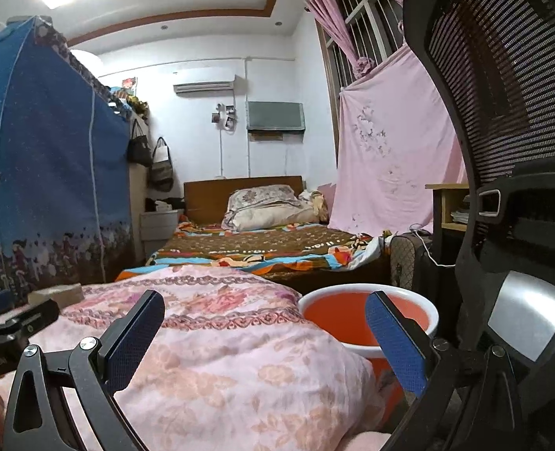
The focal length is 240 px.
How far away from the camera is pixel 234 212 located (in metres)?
2.38

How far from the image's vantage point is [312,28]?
215.6 cm

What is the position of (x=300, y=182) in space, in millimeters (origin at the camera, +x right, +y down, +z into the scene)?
(284, -526, 2963)

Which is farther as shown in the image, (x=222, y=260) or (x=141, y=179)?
(x=141, y=179)

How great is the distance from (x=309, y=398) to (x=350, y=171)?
1912 millimetres

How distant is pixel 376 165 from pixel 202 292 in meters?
1.53

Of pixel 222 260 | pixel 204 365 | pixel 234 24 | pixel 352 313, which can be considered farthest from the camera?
pixel 234 24

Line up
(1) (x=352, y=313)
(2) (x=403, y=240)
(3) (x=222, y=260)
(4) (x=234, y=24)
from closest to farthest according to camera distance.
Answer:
(1) (x=352, y=313)
(2) (x=403, y=240)
(3) (x=222, y=260)
(4) (x=234, y=24)

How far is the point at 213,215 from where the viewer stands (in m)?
2.71

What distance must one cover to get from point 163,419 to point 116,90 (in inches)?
129.21

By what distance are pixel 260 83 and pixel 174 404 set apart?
10.948 ft

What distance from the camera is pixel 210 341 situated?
0.26 meters

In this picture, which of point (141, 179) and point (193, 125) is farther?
point (193, 125)

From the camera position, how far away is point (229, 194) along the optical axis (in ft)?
9.01

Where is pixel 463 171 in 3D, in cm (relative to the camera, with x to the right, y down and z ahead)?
(80.5, -22.6, 79.0)

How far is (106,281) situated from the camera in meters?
1.23

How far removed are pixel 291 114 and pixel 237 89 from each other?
784 millimetres

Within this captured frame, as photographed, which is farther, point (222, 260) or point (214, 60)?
point (214, 60)

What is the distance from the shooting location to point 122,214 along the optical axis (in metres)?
1.65

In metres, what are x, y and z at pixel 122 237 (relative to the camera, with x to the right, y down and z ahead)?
(-1.189, 0.093, 1.583)

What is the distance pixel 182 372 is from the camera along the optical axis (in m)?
0.20

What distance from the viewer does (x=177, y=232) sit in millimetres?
2048

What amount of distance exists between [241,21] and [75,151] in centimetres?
285.2
